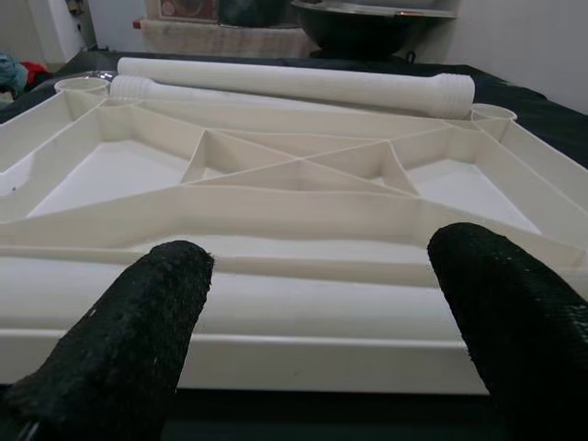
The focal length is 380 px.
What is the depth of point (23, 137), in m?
0.286
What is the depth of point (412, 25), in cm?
87.2
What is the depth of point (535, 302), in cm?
6.5
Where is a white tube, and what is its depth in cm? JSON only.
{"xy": [444, 96], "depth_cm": 40.3}
